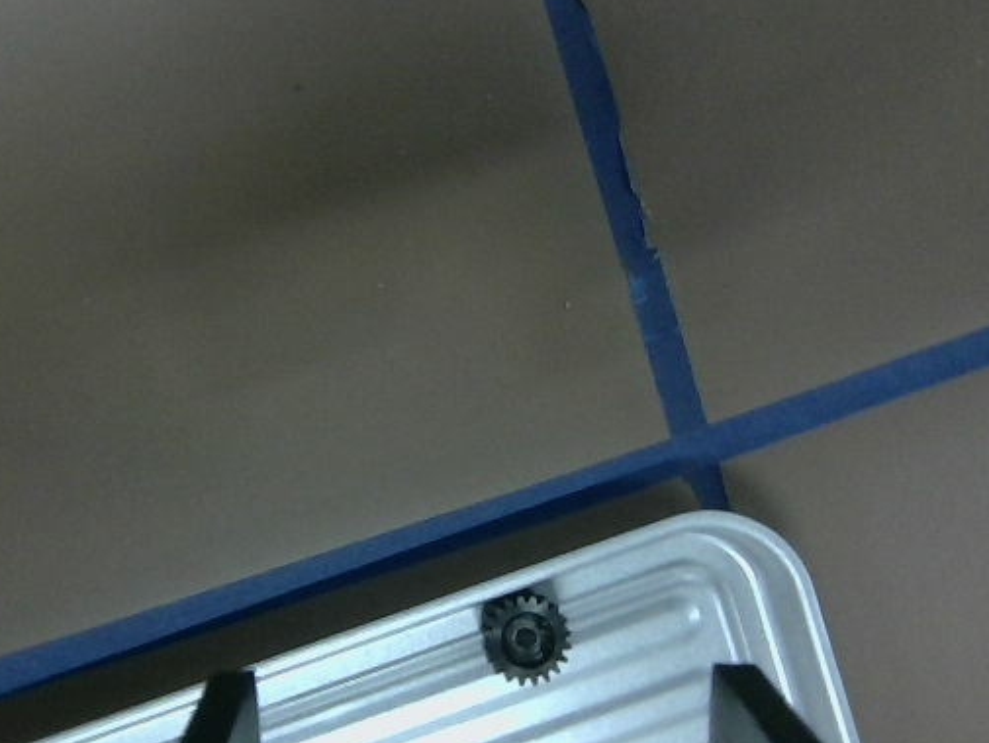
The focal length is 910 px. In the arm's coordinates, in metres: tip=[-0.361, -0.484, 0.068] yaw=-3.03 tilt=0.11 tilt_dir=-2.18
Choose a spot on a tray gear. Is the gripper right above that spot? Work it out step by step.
Tray gear: pixel (525, 638)
Going straight down, the gripper lands at: (447, 614)
Offset right in the picture ≈ 0.019 m
Offset up in the picture ≈ -0.007 m
Picture right, in the arm's axes = (cos(yaw), sin(yaw)) = (cos(-3.03), sin(-3.03)) = (-0.994, -0.111)
Picture up, in the arm's axes = (-sin(yaw), cos(yaw)) = (0.111, -0.994)
Move = offset right * picture right + offset up * picture up = 0.019 * (-0.994, -0.111) + (-0.007) * (0.111, -0.994) = (-0.020, 0.005) m
New position = tip + move = (-0.361, -0.484) + (-0.020, 0.005) = (-0.381, -0.479) m
Distance to move = sqrt((-0.020)^2 + 0.005^2) = 0.021 m
Lined up (within 0.02 m)? 0.021 >= 0.02, so no
